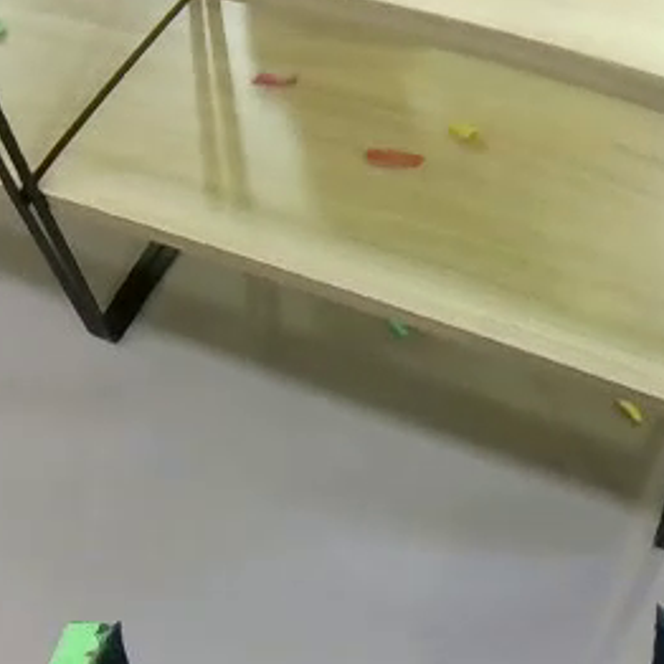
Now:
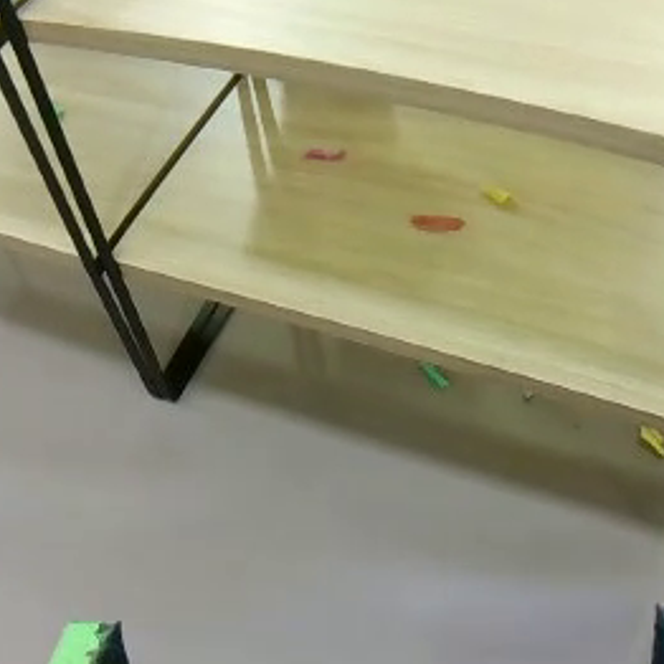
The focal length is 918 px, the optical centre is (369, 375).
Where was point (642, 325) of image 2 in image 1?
[616, 284]
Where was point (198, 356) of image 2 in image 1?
[143, 294]
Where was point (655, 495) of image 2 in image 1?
[627, 464]
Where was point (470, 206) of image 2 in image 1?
[431, 142]
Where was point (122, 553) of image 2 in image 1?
[54, 505]
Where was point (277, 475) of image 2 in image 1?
[220, 426]
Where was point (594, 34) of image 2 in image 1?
out of view
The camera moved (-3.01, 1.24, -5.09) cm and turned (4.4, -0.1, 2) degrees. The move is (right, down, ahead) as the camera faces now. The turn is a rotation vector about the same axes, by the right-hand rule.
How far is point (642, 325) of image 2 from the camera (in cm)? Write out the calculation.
Match in image 1: (616, 284)
Lens distortion: too large to triangulate
Depth by eye ≈ 49.4 cm
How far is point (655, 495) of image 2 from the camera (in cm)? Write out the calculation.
Match in image 1: (627, 464)
Lens distortion: too large to triangulate
Depth by eye ≈ 61.3 cm
